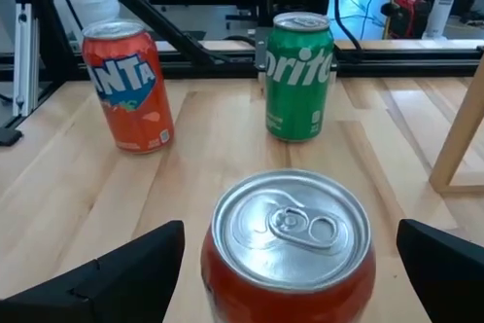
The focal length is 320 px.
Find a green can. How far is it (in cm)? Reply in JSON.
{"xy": [300, 40], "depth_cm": 28.3}
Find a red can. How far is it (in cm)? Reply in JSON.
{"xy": [119, 50], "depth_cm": 27.0}
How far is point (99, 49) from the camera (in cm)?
26.8
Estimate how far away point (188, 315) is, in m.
0.208
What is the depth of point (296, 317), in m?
0.093
